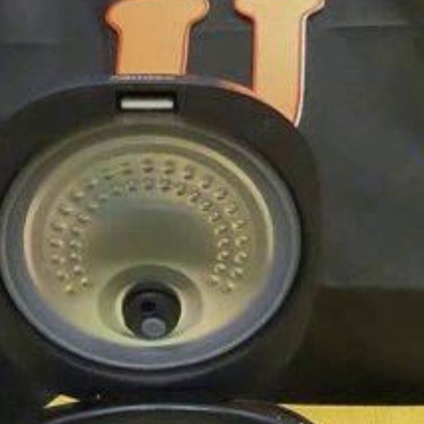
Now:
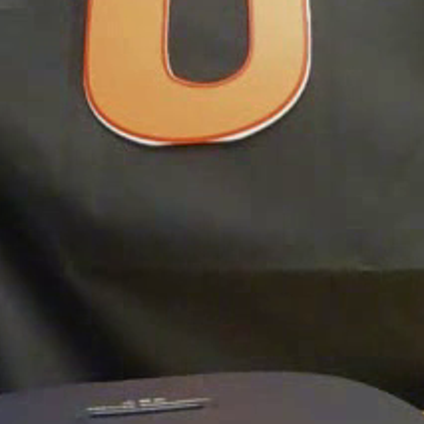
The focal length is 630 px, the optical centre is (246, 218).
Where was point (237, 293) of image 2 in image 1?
hidden
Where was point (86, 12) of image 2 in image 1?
[116, 53]
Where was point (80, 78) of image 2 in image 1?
hidden
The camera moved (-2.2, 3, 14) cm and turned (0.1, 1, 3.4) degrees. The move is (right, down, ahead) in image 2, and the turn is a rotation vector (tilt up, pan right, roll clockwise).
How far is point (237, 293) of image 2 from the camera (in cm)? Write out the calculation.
Match in image 1: hidden, so can't triangulate
Estimated depth ≈ 66.7 cm
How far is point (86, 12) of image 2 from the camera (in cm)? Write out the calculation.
Match in image 1: (116, 53)
Lens distortion: too large to triangulate
Estimated depth ≈ 71.5 cm
